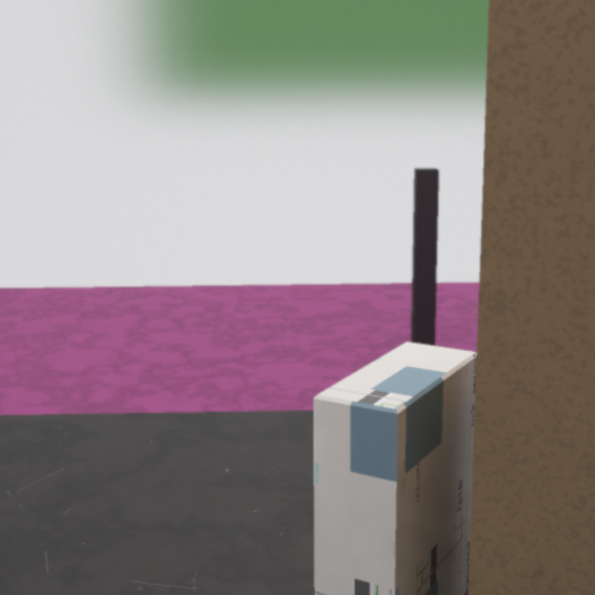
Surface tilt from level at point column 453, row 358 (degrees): 1
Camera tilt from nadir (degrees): 77
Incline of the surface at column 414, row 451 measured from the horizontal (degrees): 90
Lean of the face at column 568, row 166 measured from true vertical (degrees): 0
